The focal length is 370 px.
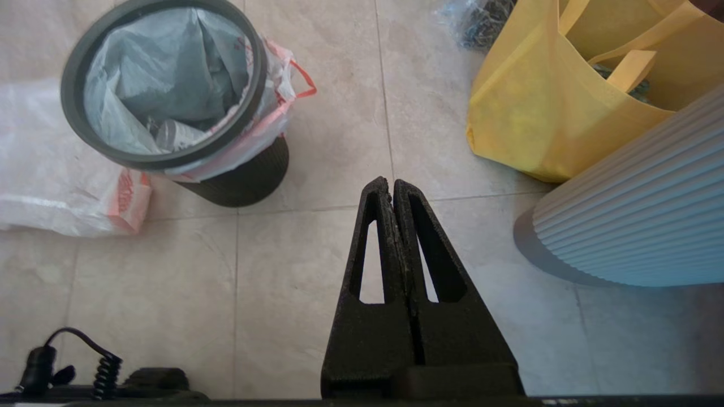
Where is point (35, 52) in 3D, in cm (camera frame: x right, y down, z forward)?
(-77.2, -35.9, 85.6)

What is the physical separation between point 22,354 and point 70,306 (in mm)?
103

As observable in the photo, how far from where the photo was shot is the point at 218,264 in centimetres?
67.7

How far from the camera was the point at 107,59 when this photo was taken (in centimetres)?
49.4

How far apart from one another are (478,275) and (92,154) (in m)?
0.70

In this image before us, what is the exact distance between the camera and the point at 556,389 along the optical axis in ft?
1.99

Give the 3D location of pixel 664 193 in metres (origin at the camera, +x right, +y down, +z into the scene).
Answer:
(0.286, -0.010, 0.340)

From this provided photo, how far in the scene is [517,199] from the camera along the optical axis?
702mm

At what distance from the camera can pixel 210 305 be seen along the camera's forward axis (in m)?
0.66

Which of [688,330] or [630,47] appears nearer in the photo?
[630,47]

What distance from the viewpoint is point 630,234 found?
1.349 feet

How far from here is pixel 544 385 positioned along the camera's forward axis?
60.8 cm

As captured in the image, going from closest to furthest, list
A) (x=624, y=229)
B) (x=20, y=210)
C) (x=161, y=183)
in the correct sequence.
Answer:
(x=624, y=229), (x=20, y=210), (x=161, y=183)

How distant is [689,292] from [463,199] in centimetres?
43.5

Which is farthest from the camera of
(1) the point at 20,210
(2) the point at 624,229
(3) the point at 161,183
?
(3) the point at 161,183

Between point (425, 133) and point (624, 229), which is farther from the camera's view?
point (425, 133)

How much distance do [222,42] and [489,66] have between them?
435 millimetres

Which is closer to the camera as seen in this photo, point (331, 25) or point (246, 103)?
point (246, 103)

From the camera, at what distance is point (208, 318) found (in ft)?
2.13

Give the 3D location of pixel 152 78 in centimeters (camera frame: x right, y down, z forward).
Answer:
(-30.2, -18.1, 52.1)

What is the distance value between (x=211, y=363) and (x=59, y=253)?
1.214 feet

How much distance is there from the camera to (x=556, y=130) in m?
0.54

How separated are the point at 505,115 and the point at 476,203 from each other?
0.563 feet
